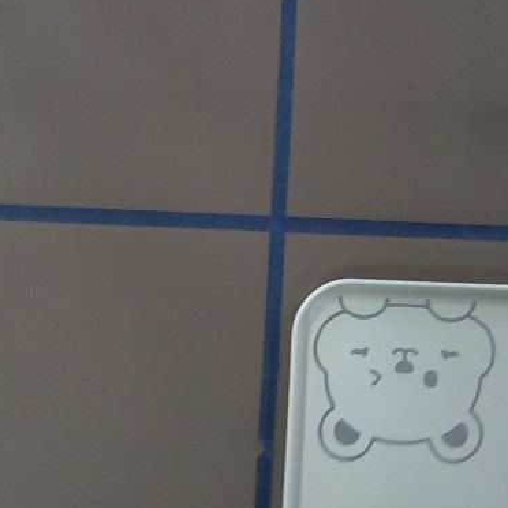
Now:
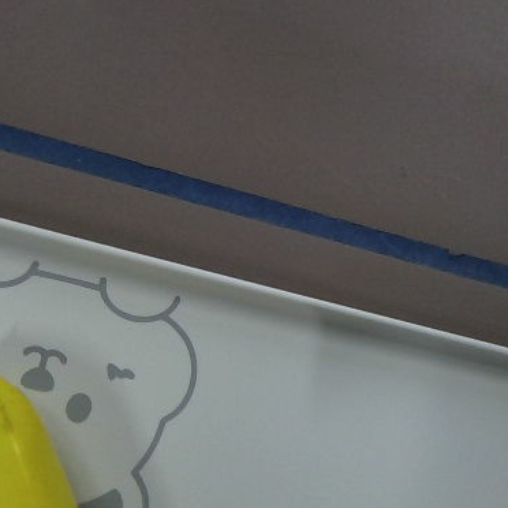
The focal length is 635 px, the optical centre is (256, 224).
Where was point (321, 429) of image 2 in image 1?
out of view
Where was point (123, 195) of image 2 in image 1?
[426, 246]
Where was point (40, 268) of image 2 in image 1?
[390, 302]
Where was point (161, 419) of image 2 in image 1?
[479, 377]
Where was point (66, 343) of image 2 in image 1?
[415, 342]
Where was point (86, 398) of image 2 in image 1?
[433, 372]
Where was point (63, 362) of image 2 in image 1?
[416, 354]
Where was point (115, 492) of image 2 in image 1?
[462, 423]
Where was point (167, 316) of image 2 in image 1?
[469, 314]
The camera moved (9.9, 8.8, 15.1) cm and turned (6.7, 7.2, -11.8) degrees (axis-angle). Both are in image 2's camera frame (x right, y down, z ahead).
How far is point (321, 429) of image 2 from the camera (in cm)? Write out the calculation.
Same point in image 1: out of view, so can't triangulate
Depth by eye ≈ 25.2 cm
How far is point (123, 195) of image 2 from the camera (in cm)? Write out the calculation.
Same point in image 1: (426, 246)
Lens distortion: small
Corrected for the turn = (426, 246) rotated by (-6.7, -7.2, 11.8) degrees = (330, 345)
Parallax in x = 330 - 123 = 207 px
Pixels from centre = 330 - 256 = 74 px
Depth = (focal length × move right - pixels from centre × move ahead) / parallax = (635 × 9.9 - 74 × 15.1) / 207 = (6286.5 - 1117.4) / 207 = 5169.1 / 207 = 25.0 cm
